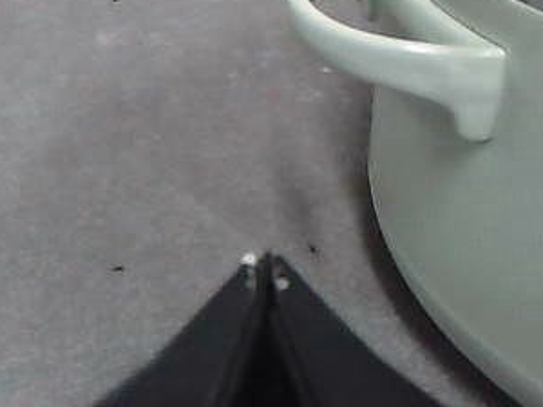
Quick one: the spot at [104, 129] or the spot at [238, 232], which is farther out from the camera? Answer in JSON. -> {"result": "spot at [104, 129]"}
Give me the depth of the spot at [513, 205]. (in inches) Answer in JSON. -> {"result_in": 7.9}
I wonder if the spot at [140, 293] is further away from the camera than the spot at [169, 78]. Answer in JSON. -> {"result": false}
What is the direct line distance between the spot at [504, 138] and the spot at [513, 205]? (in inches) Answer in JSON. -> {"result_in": 0.7}
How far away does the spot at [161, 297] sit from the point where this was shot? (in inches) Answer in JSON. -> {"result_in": 11.7}
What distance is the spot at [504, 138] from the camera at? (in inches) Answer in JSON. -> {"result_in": 7.6}
